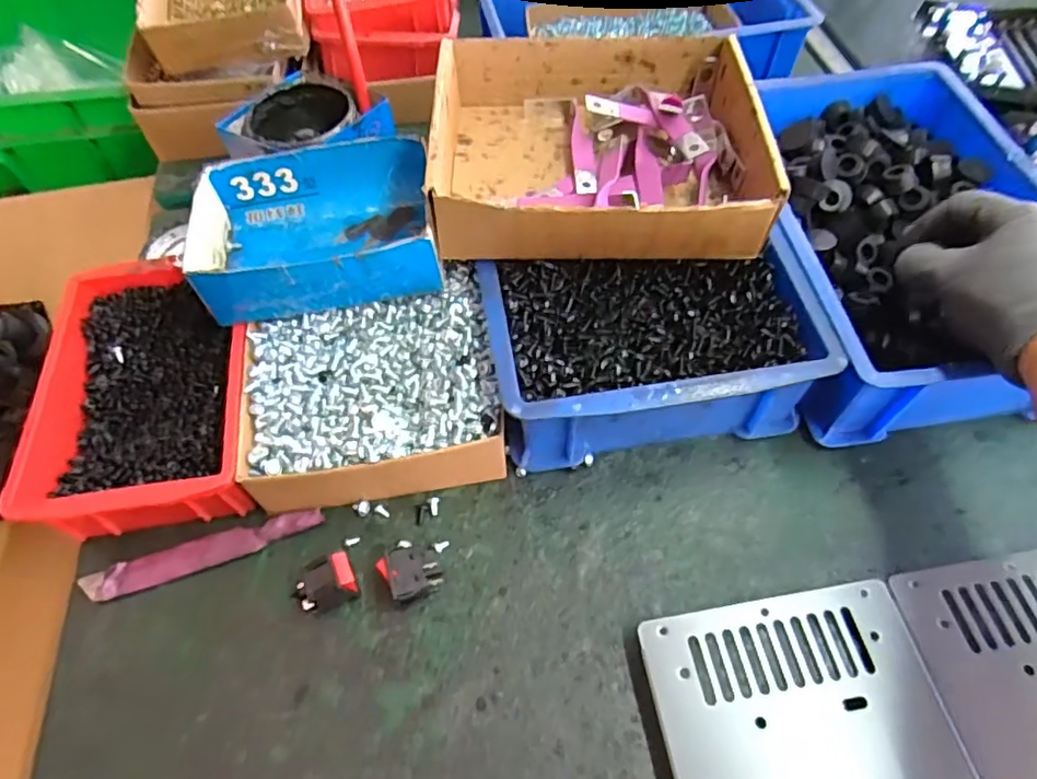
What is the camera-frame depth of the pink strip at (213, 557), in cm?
40.4
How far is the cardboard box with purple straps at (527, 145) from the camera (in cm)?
44.3
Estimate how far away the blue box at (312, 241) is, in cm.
44.5
